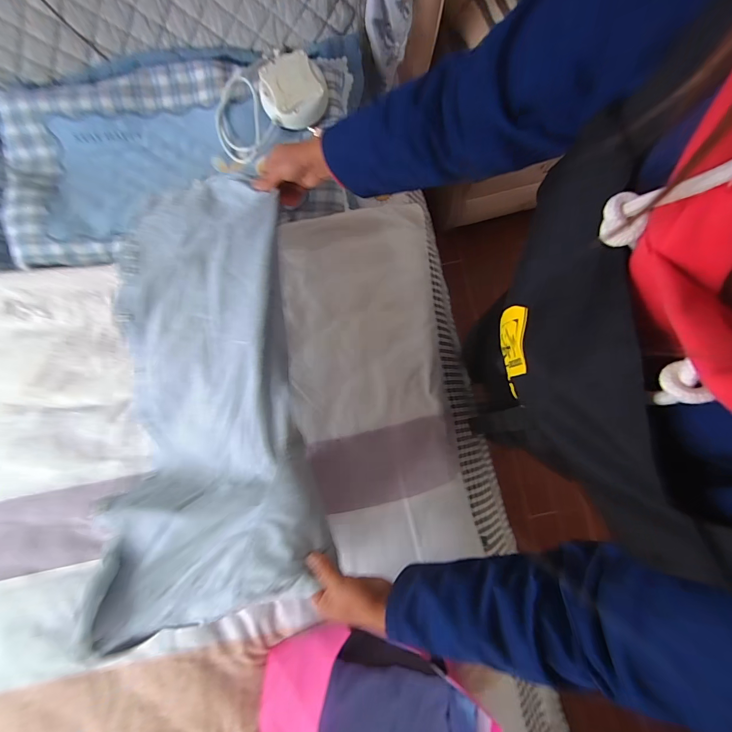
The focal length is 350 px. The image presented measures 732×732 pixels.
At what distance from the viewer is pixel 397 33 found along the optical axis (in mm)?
710

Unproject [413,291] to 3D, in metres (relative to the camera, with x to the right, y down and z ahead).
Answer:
(0.094, -0.145, 0.691)

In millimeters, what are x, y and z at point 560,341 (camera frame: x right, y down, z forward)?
(134, -17, 244)

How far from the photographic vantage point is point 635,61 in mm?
169

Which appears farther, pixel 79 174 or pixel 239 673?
pixel 79 174

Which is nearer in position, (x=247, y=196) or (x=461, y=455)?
(x=247, y=196)

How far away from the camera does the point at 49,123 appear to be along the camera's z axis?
643 millimetres

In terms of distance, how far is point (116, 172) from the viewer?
66.1 cm

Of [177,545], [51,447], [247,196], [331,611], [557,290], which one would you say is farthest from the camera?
[51,447]

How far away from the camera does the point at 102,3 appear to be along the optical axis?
0.589m

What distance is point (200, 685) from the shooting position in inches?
21.86

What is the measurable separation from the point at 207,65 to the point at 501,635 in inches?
38.12

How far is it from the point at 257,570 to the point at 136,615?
169 millimetres

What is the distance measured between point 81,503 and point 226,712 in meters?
0.412

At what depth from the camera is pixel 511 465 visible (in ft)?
4.330

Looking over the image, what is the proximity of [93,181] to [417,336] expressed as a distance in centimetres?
66.2

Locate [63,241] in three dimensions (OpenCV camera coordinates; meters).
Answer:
(-0.529, -0.218, 0.618)

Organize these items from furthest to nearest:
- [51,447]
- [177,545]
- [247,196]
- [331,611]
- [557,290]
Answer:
[51,447]
[247,196]
[177,545]
[331,611]
[557,290]

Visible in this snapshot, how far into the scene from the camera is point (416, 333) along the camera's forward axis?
66.5 centimetres

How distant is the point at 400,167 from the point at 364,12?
1.754 feet

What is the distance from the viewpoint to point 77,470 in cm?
61.5

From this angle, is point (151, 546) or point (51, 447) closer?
point (151, 546)

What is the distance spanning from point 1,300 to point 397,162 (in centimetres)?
73.9
